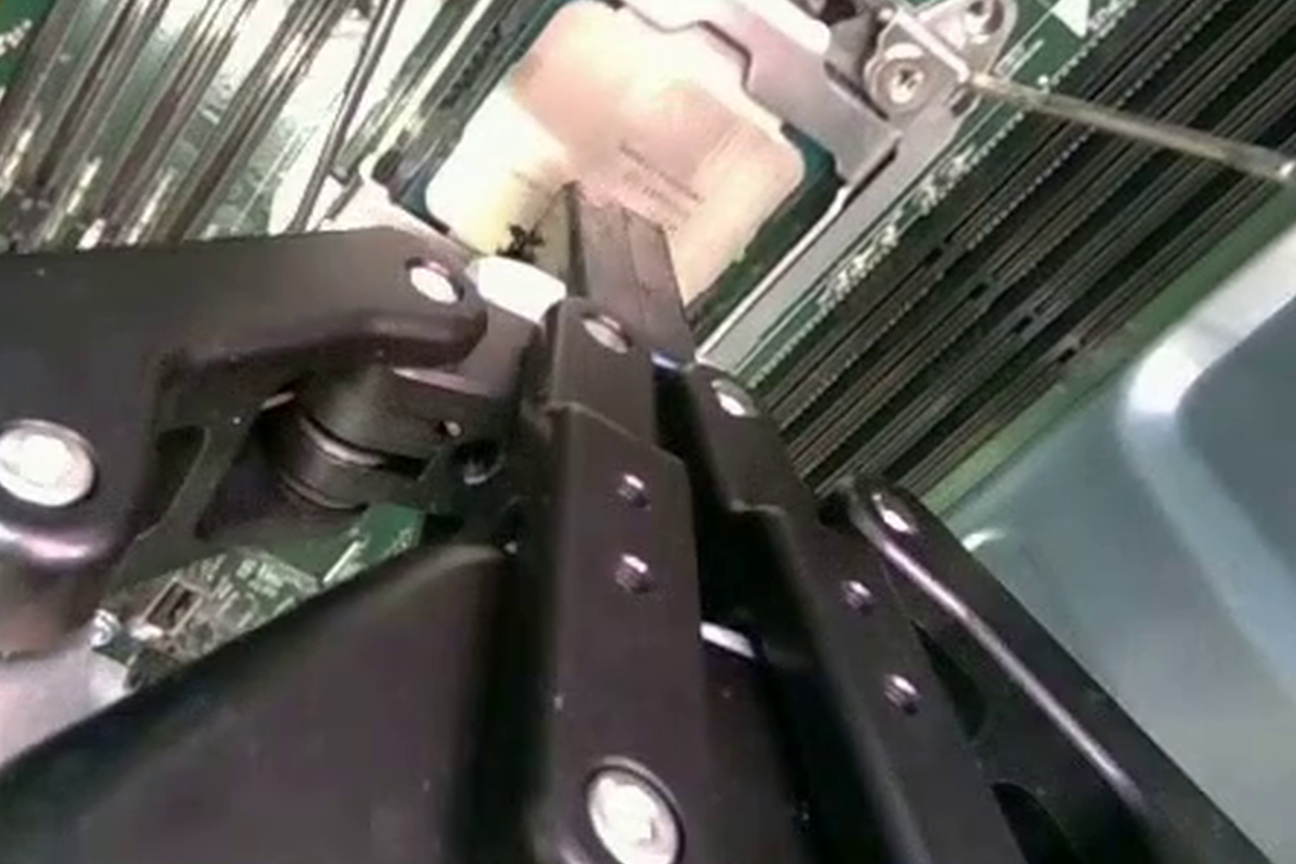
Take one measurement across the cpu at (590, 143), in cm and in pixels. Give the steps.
Actual span ≈ 4.3 cm
Edge pixels: (508, 76), (734, 262)
Span in pixels = √((734 − 508)² + (262 − 76)²) = 293 px
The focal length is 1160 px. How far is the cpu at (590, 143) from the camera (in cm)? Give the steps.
Depth = focal length × actual span ÷ span in pixels = 1160 × 4.3 ÷ 293 = 17.0 cm
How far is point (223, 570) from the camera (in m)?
0.216
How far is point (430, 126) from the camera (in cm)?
16.3
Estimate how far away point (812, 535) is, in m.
0.101
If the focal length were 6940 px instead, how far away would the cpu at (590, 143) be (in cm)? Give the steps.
Depth = focal length × actual span ÷ span in pixels = 6940 × 4.3 ÷ 293 = 101.8 cm
